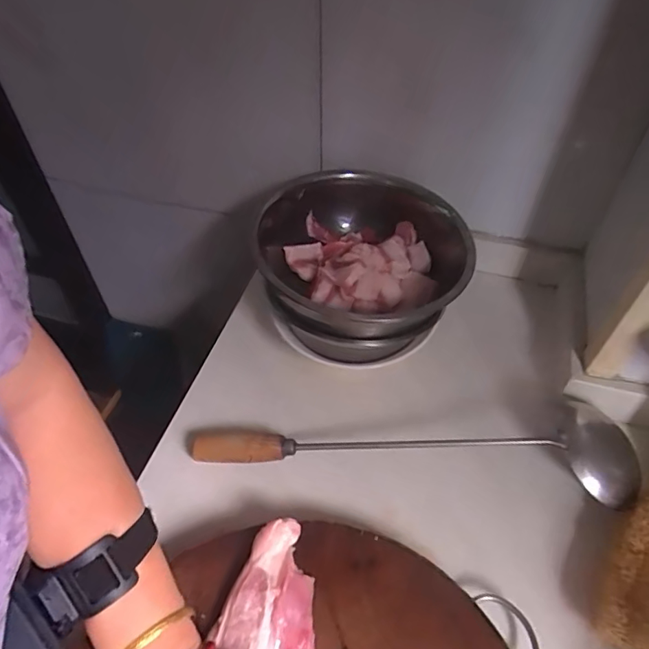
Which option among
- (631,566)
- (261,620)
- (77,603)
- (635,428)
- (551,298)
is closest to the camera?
(77,603)

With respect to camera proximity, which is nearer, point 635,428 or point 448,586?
point 448,586

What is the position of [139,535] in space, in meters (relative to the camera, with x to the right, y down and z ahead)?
(-0.120, 0.137, 0.329)

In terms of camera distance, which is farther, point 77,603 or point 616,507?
point 616,507

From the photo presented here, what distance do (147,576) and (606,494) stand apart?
0.387m

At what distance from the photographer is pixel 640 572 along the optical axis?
15.57 inches

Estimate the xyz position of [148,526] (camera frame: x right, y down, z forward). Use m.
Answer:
(-0.119, 0.136, 0.340)

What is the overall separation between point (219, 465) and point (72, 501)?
18.9 cm

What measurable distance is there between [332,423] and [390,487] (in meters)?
0.096

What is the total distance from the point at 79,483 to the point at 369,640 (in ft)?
0.767

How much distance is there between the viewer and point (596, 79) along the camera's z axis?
80.3 cm

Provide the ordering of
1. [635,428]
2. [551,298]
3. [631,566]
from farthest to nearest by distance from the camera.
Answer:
[551,298] > [635,428] > [631,566]

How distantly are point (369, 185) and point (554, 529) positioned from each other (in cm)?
43.2

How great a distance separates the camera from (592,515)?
45.0 centimetres

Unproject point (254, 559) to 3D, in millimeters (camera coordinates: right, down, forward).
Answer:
(-54, 182, 390)

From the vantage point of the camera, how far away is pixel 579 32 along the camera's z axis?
0.685 m

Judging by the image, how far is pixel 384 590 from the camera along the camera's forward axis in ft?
1.279

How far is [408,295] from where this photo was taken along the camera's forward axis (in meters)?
0.512

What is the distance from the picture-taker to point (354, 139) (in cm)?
69.3

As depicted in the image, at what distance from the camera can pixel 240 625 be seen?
0.361 meters

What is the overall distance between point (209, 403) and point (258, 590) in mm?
218

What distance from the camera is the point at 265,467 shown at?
0.480 m

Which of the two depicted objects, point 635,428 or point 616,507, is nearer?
point 616,507
